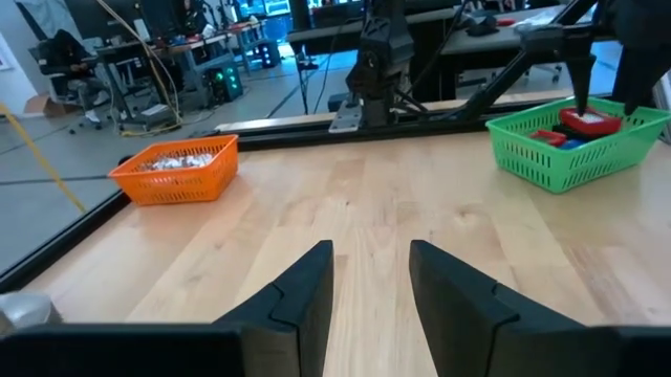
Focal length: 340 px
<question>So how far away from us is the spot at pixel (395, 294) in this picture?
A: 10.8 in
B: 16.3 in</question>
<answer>A</answer>
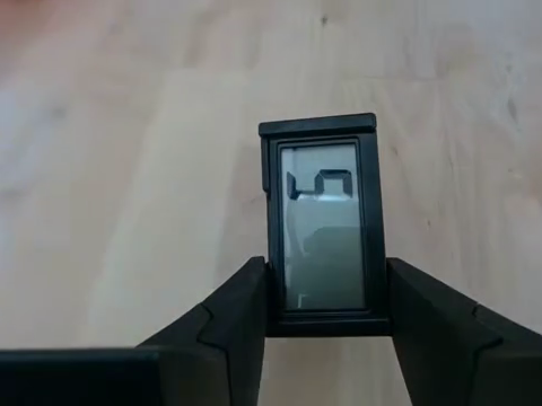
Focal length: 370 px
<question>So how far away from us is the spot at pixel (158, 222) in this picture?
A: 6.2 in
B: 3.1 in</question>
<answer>A</answer>
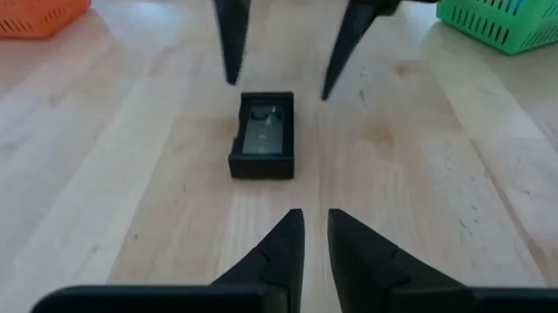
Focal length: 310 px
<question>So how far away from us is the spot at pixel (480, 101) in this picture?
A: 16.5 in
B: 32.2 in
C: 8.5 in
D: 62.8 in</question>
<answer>C</answer>
